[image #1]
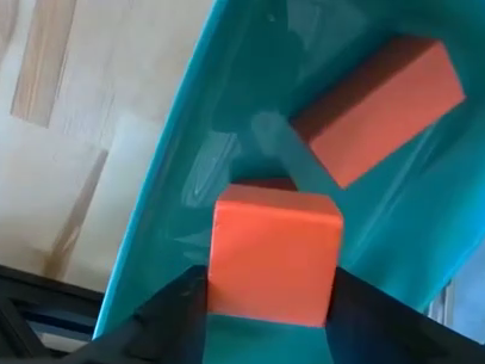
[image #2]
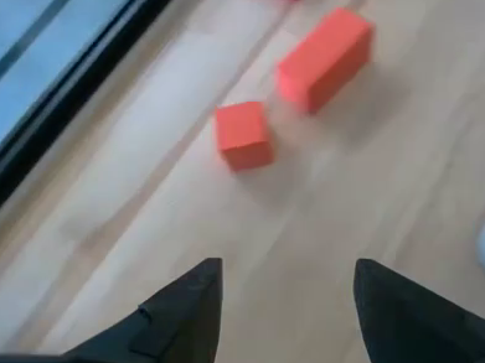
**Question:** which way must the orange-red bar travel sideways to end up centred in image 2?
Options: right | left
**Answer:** left

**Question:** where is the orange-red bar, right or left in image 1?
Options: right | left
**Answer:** right

